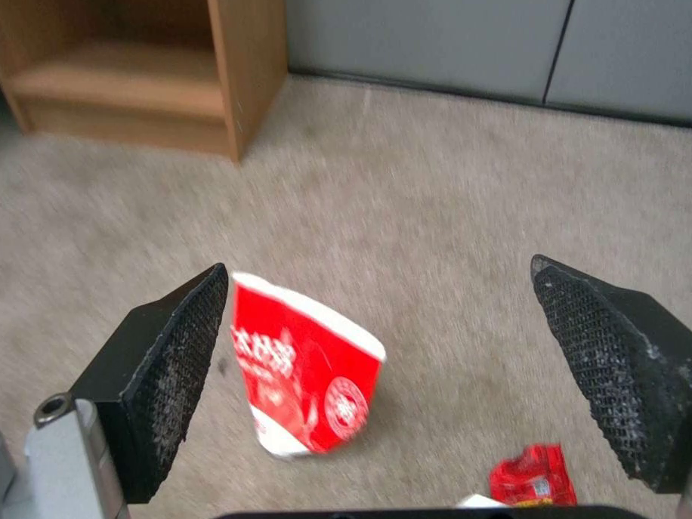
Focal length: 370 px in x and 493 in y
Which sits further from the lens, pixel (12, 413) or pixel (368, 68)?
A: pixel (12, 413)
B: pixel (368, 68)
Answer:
B
